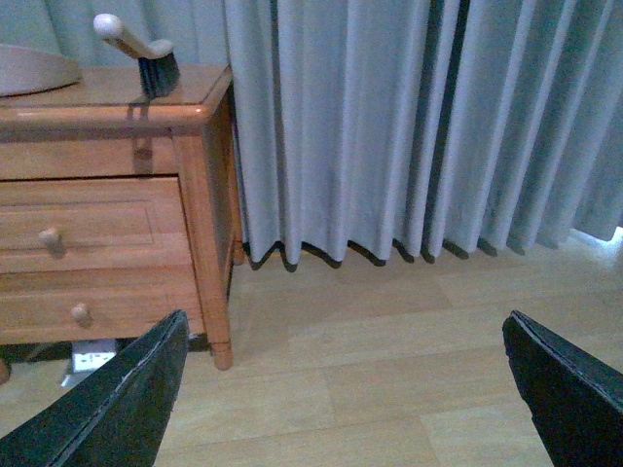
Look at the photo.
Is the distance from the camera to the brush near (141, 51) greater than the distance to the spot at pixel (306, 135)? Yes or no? No.
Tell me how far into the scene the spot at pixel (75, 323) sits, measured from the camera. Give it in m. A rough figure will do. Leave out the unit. 0.63
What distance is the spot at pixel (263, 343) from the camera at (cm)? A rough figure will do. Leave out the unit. 84
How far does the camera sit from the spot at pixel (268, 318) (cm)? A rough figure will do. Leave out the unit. 91
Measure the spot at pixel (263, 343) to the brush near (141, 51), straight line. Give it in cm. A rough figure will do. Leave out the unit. 59
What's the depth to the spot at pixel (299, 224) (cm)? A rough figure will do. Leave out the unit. 91
